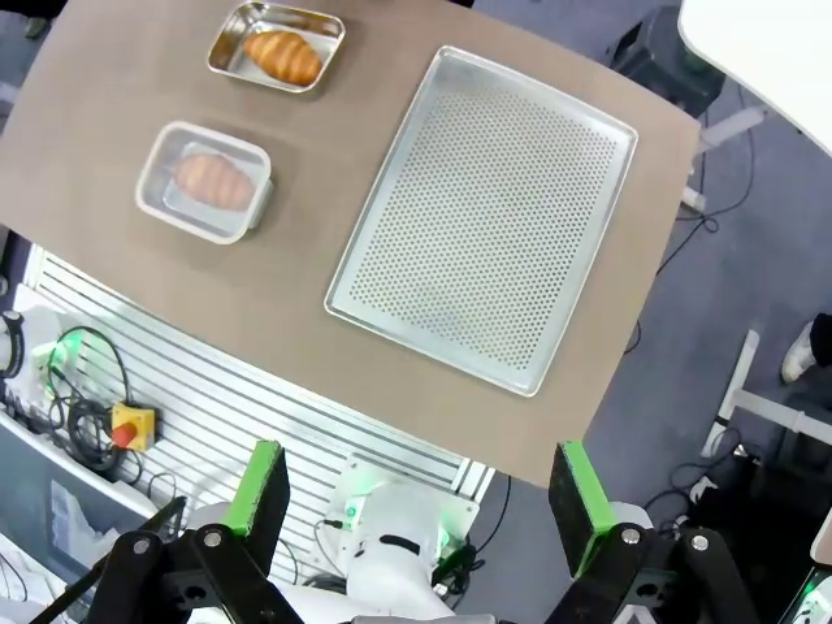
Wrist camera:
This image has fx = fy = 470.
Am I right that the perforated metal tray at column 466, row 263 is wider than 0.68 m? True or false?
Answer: False
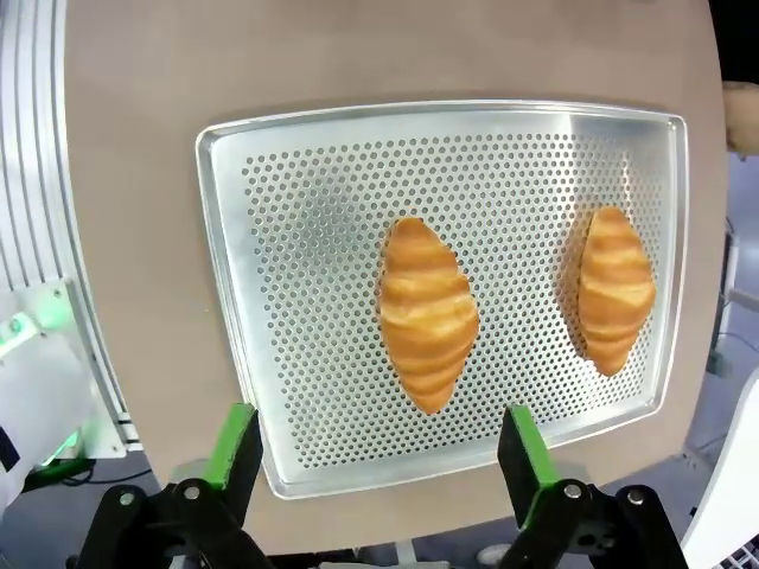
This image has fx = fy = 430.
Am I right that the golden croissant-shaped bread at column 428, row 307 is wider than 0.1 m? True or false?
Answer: False
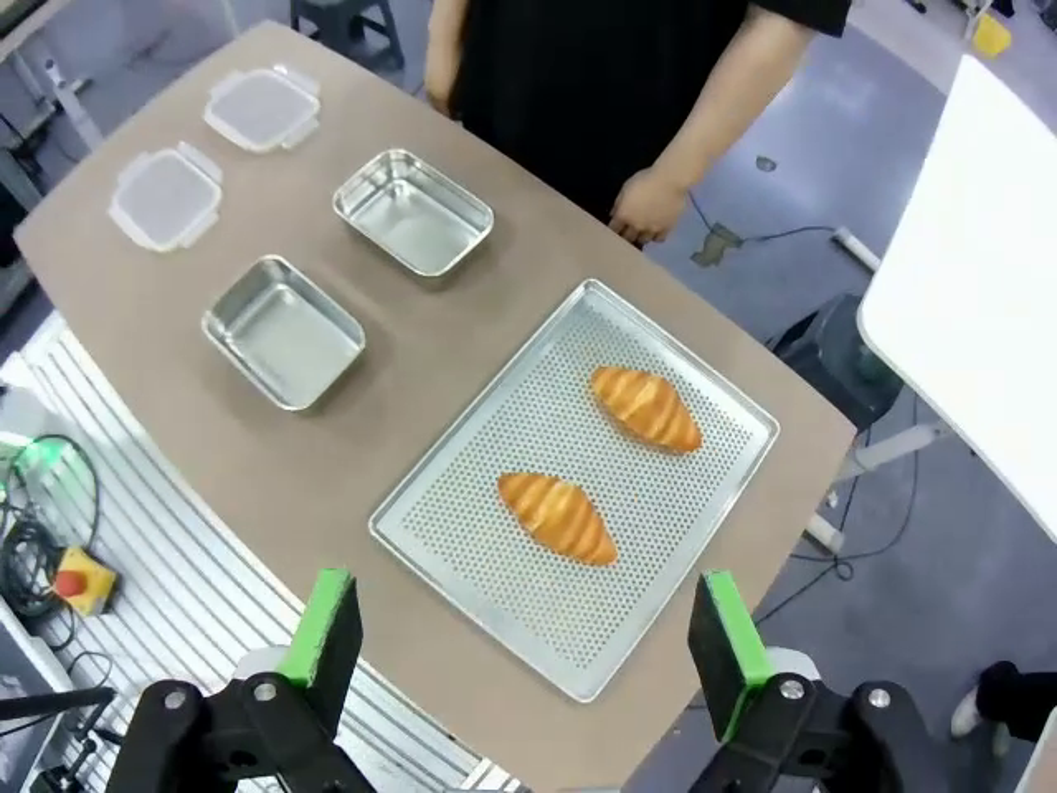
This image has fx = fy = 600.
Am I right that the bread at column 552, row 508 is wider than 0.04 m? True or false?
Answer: True
